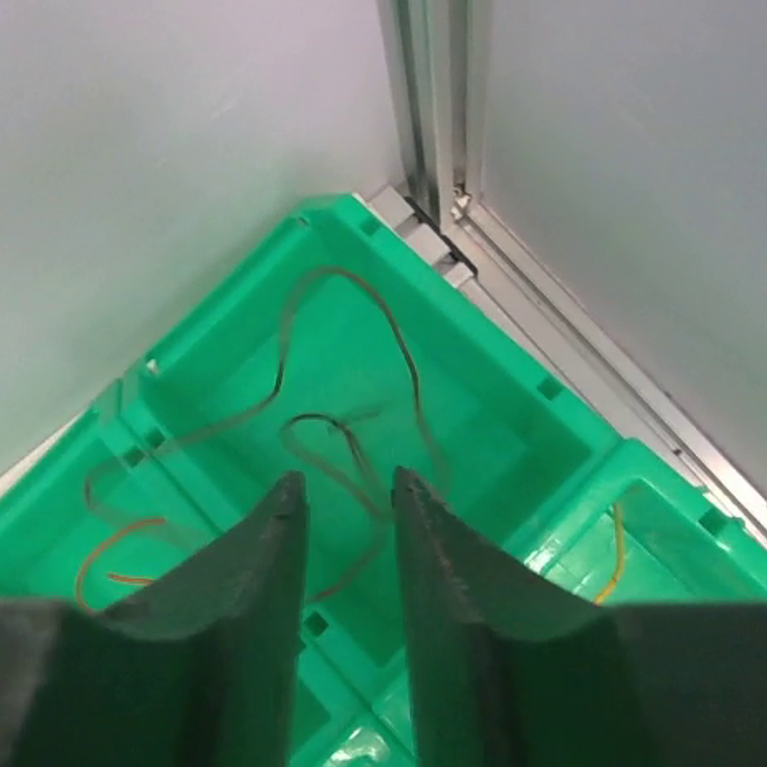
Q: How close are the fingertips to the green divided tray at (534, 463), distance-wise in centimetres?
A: 14.8
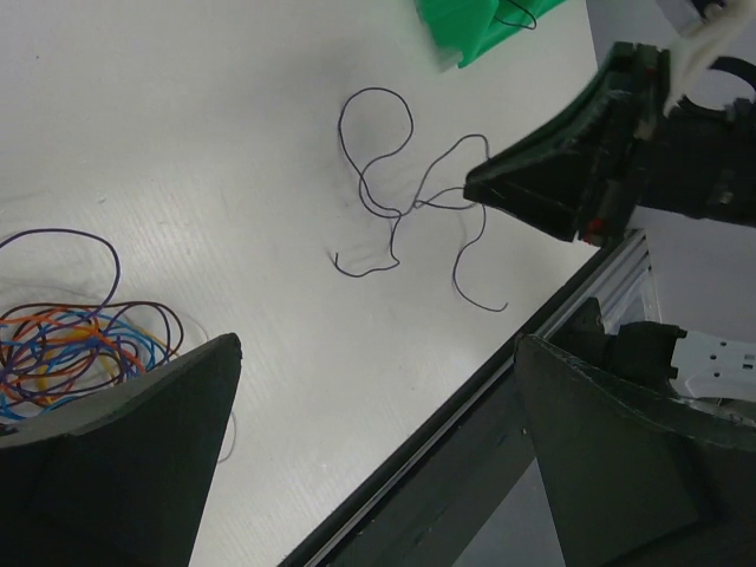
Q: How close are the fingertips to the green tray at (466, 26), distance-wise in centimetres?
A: 37.9
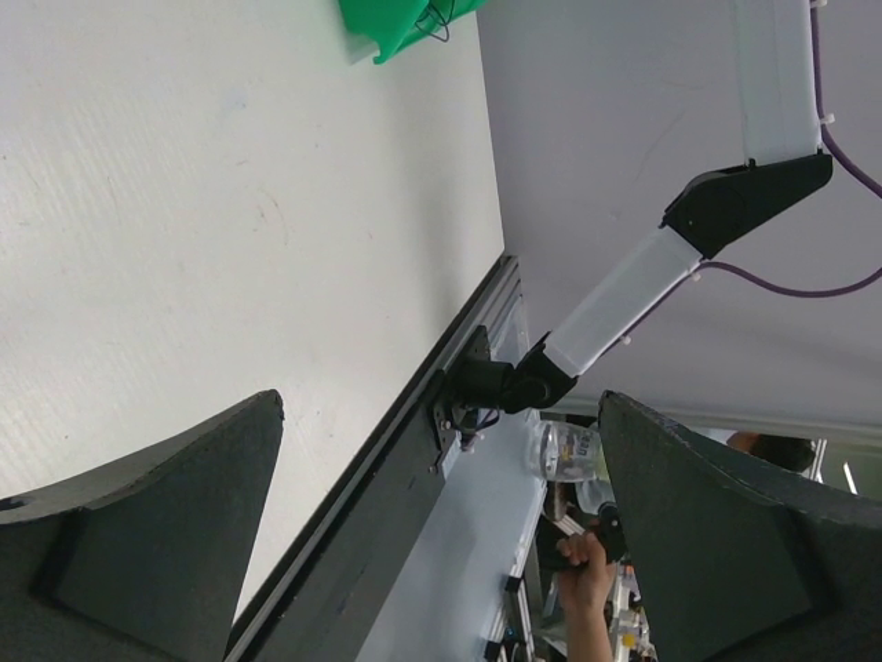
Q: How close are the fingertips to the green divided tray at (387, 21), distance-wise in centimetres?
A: 38.6
